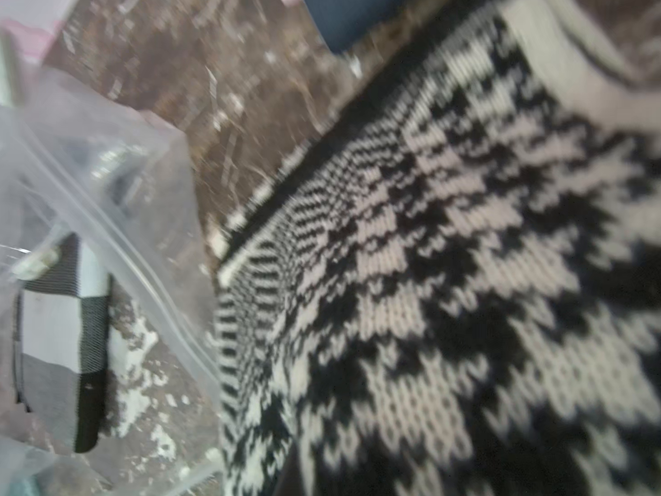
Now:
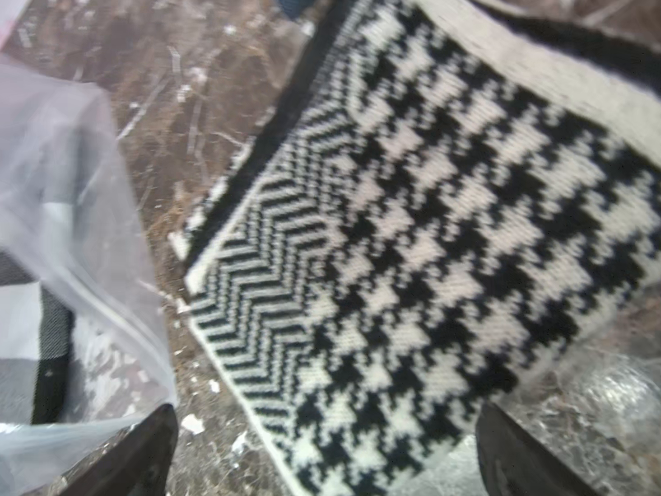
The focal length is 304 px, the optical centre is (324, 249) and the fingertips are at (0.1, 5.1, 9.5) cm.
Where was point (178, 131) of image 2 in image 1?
[213, 160]
